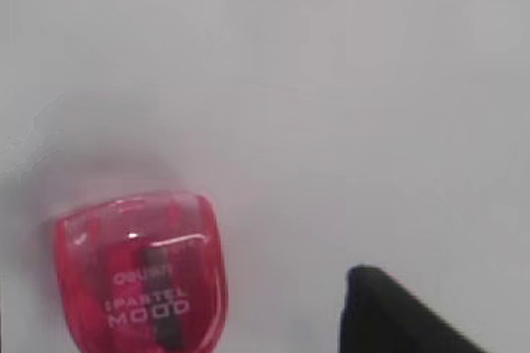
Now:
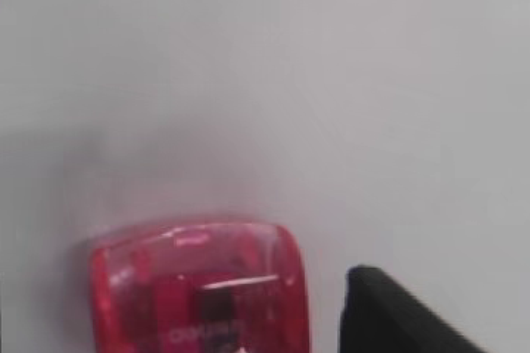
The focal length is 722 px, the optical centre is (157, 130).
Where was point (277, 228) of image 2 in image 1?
[197, 197]
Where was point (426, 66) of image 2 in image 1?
[309, 66]
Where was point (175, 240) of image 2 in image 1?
[118, 209]
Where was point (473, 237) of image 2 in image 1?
[362, 200]
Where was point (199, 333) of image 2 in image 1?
[138, 278]
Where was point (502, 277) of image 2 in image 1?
[390, 231]
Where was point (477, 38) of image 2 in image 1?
[348, 42]
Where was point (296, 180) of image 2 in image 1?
[216, 161]
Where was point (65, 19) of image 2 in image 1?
[26, 46]
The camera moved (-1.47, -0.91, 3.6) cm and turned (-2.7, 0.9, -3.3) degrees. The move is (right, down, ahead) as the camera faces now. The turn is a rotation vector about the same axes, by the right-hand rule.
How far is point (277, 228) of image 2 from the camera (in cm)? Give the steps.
Match in image 1: (197, 197)
Lens distortion: small
Without the rotation = (197, 197) rotated by (2.7, -0.9, 3.3) degrees = (183, 165)
Parallax in x = 183 − 277 = -94 px
Pixels from centre = 183 − 157 = 26 px
Depth = (focal length × move right − pixels from centre × move ahead) ÷ parallax = (722 × (-1.47) − 26 × 3.6) ÷ (-94) = (-1061.34 − 93.6) ÷ (-94) = -1154.94 ÷ (-94) = 12.3 cm
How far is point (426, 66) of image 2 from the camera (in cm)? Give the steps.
Match in image 1: (309, 66)
Lens distortion: small
Without the rotation = (309, 66) rotated by (2.7, -0.9, 3.3) degrees = (302, 40)
Parallax in x = 302 − 426 = -124 px
Pixels from centre = 302 − 157 = 145 px
Depth = (focal length × move right − pixels from centre × move ahead) ÷ parallax = (722 × (-1.47) − 145 × 3.6) ÷ (-124) = (-1061.34 − 522) ÷ (-124) = -1583.34 ÷ (-124) = 12.8 cm
